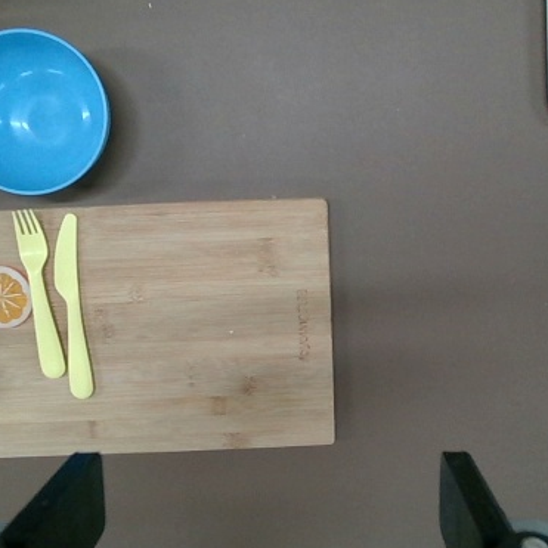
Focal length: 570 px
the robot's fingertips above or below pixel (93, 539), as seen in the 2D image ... Above
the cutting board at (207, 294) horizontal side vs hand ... Left
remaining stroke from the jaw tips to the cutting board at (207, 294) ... 36.9cm
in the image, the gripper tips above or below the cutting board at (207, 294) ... Below
